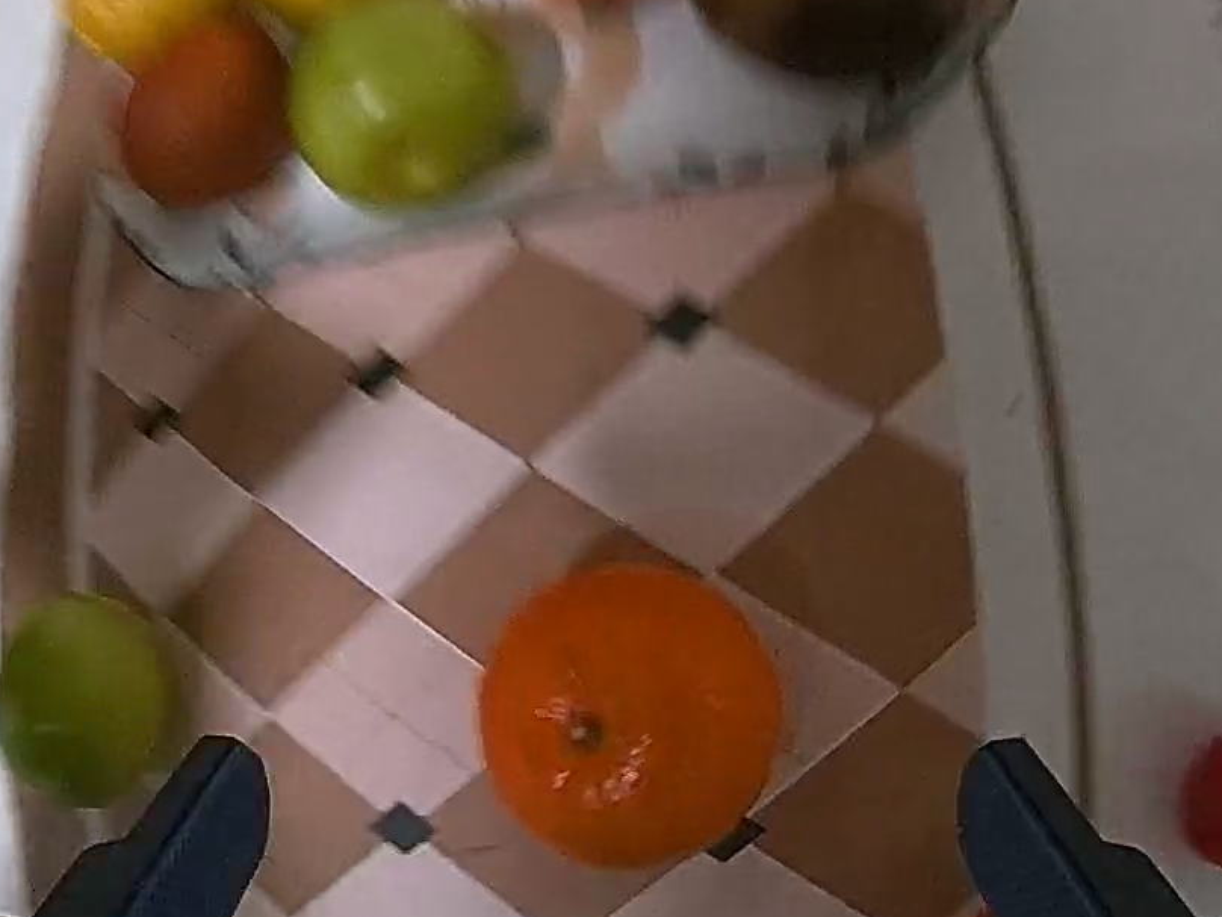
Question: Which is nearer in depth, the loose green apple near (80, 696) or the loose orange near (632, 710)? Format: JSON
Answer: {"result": "loose orange"}

